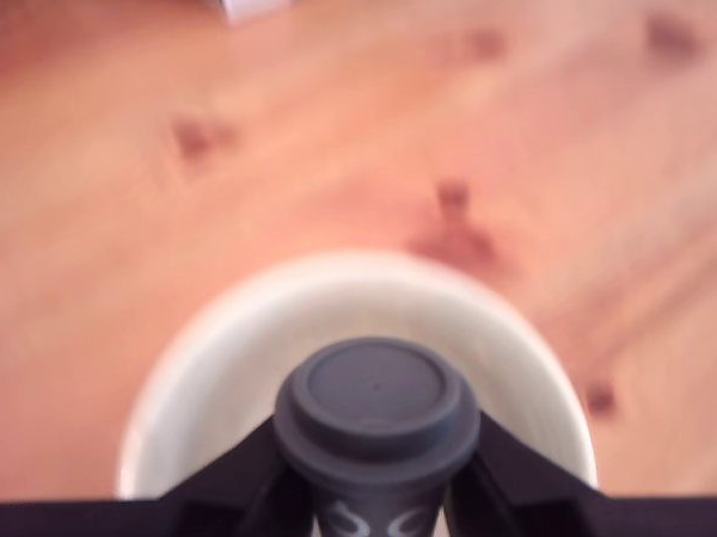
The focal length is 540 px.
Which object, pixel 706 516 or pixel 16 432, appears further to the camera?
pixel 16 432

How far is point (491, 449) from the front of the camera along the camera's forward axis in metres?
0.093

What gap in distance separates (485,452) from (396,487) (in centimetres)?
2.2

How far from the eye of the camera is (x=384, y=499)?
7.9cm

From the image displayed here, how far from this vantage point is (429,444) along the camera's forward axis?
7.9 centimetres

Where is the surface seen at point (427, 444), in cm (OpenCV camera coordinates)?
(1.0, 2.6, 7.9)

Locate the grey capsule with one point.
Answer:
(378, 413)

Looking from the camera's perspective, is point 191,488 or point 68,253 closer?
point 191,488

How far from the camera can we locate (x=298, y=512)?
101mm

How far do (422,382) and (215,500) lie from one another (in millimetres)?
36

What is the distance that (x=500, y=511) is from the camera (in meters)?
0.079

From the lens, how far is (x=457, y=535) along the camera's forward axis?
0.104m

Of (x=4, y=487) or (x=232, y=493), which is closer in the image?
(x=232, y=493)

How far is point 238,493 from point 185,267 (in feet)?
0.555

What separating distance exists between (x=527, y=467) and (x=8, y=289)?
225mm

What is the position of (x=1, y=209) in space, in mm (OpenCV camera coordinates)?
(-160, -27, 243)

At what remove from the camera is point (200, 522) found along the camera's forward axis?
0.062 m

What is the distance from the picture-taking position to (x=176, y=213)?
0.811ft
